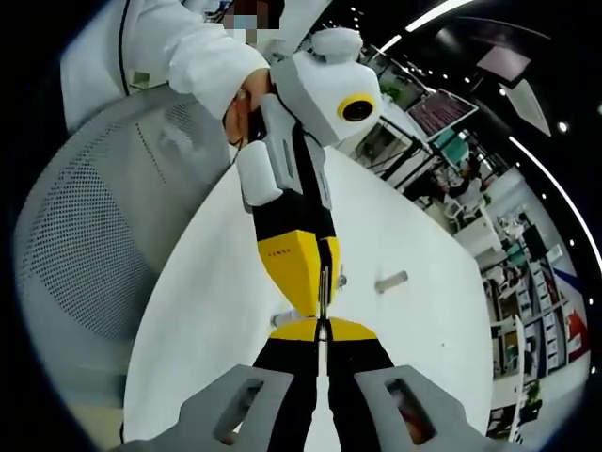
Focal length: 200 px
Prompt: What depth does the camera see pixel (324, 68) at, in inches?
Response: about 3.6 in

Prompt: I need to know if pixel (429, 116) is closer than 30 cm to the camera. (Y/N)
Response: N

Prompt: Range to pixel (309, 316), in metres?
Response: about 0.105 m

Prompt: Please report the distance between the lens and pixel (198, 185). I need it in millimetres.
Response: about 288 mm

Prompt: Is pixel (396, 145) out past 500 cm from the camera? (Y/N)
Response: N

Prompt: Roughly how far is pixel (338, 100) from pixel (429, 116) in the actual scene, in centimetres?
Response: about 71.8 cm

